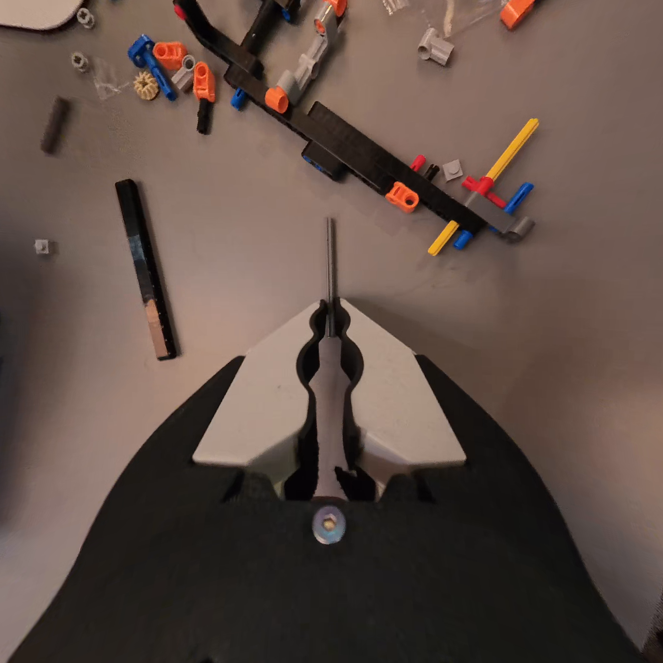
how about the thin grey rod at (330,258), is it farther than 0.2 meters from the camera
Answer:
No
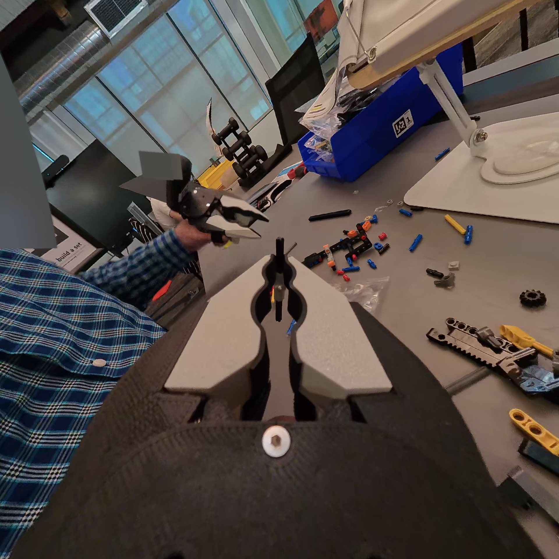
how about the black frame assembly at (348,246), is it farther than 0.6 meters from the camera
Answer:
No
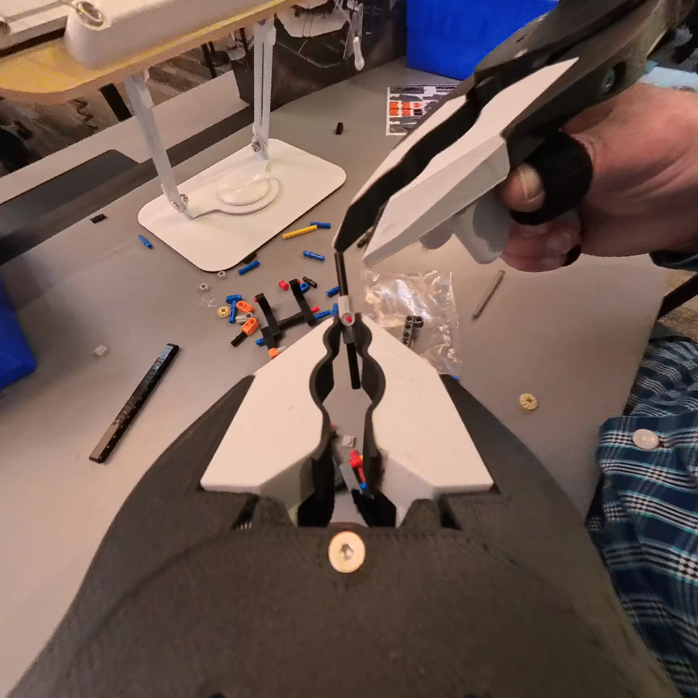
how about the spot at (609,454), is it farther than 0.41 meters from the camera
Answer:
No
